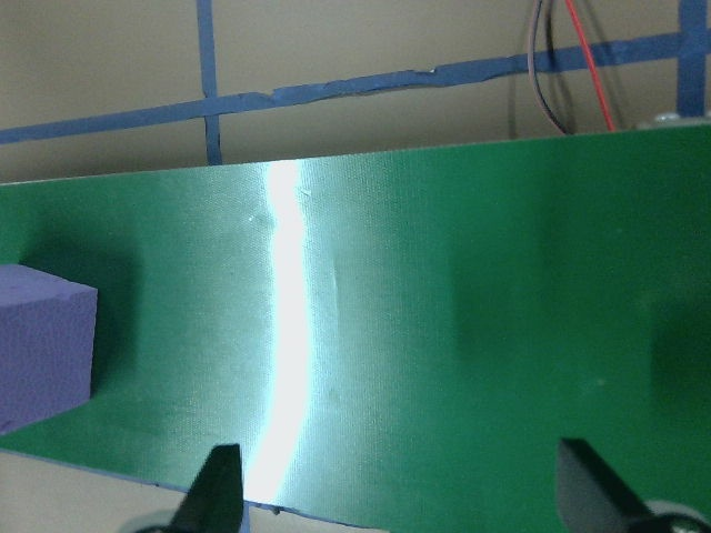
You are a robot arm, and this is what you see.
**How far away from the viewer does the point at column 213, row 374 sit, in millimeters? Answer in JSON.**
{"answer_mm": 232}

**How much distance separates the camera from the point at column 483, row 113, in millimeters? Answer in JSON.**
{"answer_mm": 238}

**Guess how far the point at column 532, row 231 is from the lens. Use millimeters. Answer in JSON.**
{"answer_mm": 174}

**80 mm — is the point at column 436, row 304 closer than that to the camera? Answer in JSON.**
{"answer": false}

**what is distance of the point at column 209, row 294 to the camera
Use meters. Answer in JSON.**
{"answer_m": 0.228}

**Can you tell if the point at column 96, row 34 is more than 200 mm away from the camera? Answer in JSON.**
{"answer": true}

